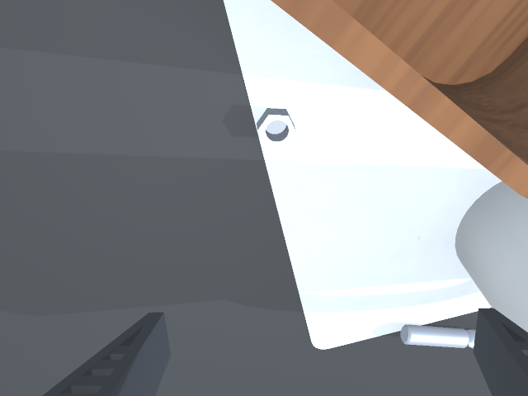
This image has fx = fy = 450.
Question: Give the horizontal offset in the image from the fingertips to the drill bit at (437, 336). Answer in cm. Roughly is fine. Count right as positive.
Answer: 7

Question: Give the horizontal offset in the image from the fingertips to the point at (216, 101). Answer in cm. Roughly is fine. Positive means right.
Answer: -4

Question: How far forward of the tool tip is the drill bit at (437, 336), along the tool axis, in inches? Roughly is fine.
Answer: 5

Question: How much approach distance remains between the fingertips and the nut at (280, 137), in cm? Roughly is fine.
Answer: 10

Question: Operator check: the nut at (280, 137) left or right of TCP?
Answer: left

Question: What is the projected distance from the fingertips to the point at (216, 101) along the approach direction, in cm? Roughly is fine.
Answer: 9

